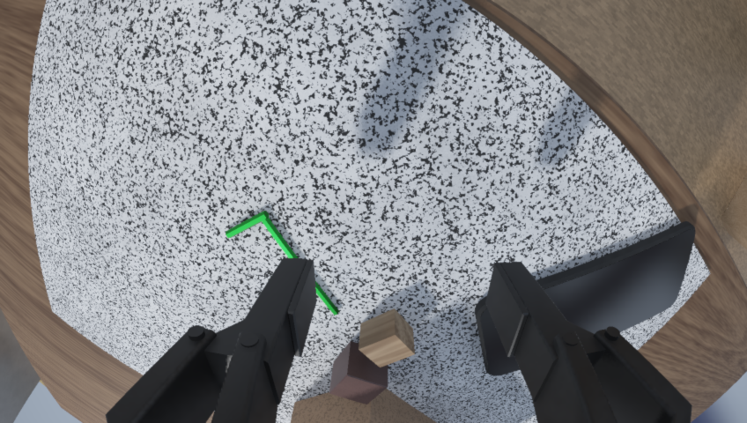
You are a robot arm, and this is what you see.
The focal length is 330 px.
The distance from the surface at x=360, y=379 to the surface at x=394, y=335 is 3.7cm.
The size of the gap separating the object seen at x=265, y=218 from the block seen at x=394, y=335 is 1.6cm.
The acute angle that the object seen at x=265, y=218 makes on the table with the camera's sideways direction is 63°.
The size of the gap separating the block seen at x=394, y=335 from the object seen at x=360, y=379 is 0.8cm.
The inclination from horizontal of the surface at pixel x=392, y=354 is 0°.
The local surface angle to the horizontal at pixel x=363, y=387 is 0°.
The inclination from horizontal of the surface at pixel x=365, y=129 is 0°.
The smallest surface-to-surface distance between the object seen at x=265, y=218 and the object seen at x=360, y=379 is 2.6cm.
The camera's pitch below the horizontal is 62°.
